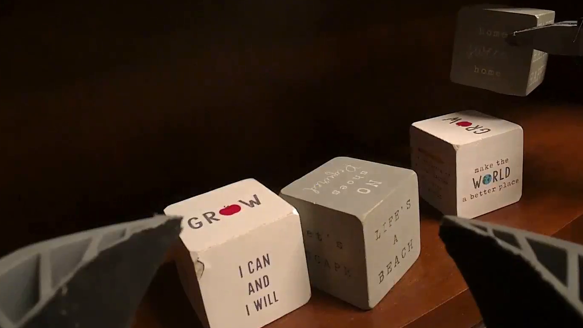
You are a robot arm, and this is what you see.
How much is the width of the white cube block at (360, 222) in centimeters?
9
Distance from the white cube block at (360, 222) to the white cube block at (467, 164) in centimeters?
14
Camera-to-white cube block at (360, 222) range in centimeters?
26
